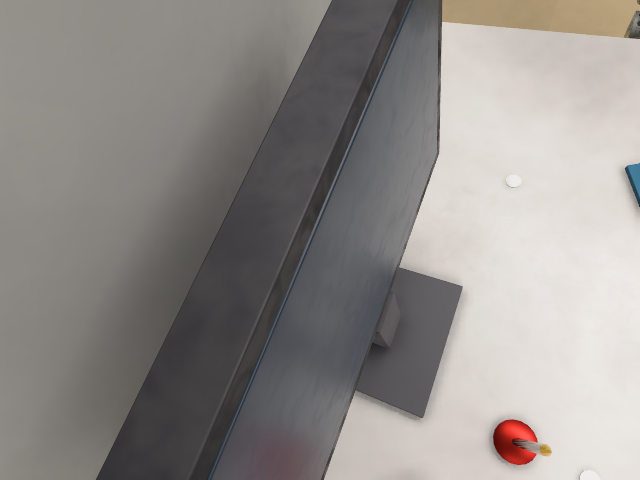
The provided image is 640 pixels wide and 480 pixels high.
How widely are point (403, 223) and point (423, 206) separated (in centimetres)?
28.6

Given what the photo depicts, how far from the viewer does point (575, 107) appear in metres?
0.80

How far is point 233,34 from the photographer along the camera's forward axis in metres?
0.44

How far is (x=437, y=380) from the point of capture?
681mm

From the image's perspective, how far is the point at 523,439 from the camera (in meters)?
0.56

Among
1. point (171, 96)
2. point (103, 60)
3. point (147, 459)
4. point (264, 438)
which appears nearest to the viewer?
point (147, 459)

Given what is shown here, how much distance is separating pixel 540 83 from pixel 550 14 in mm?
1305

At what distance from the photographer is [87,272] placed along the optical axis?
35.5 centimetres

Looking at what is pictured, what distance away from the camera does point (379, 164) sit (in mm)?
361

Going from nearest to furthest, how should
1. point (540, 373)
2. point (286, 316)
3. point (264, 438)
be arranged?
point (286, 316), point (264, 438), point (540, 373)

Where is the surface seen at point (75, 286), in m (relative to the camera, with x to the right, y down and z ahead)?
(-0.199, 0.038, 0.348)

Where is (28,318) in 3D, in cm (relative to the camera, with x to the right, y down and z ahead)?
(-21.7, 5.8, 31.8)

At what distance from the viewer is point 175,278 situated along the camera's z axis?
1.513ft

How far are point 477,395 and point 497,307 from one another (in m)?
0.14

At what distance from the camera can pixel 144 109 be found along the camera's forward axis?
36.3 centimetres

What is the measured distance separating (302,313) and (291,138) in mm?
116

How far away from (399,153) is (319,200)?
17.6cm

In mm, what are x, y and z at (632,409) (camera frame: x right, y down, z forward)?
(442, 240, 606)

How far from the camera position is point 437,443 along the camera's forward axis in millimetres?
648

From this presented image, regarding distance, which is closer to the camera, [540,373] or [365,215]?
[365,215]

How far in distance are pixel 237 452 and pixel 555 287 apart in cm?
61.5

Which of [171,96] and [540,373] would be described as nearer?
[171,96]

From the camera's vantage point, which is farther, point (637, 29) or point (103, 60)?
point (637, 29)
